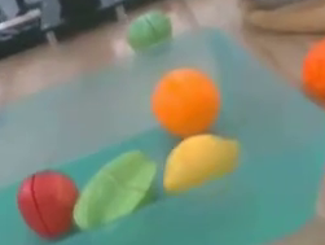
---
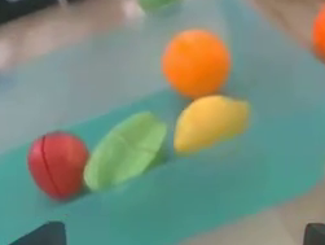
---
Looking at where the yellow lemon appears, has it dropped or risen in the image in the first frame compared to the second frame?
dropped

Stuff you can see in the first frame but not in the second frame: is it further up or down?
up

